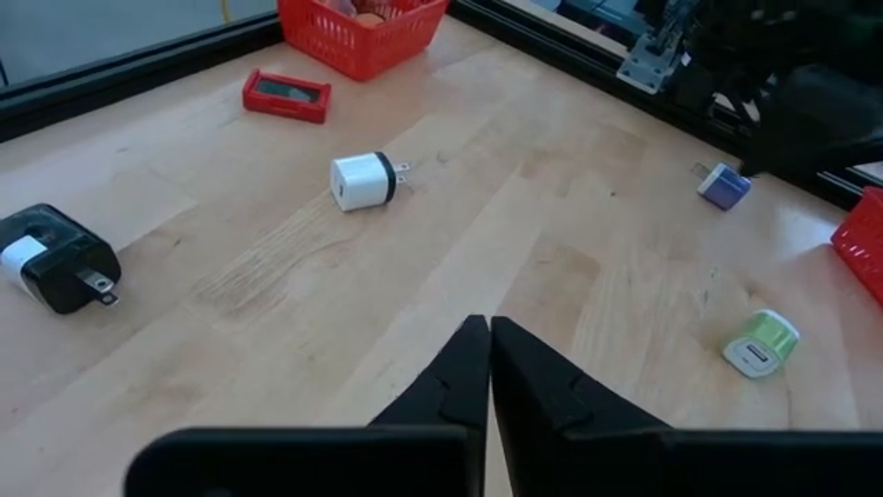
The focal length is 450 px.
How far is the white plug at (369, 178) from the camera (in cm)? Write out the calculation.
Actual span ~ 3.3 cm
Opposite edges: (365, 155), (374, 205)
Span in the image = sqrt((374 - 365)**2 + (205 - 155)**2) = 51 px
Distance from the camera = focal length * actual span / span in the image = 450 * 3.3 / 51 = 29.1 cm
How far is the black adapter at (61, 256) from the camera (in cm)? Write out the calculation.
Actual span ~ 3.5 cm
Opposite edges: (35, 296), (82, 225)
Span in the image = sqrt((82 - 35)**2 + (296 - 225)**2) = 85 px
Distance from the camera = focal length * actual span / span in the image = 450 * 3.5 / 85 = 18.5 cm
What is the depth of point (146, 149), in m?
0.287
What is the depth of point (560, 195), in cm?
36.6
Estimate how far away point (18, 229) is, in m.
0.193
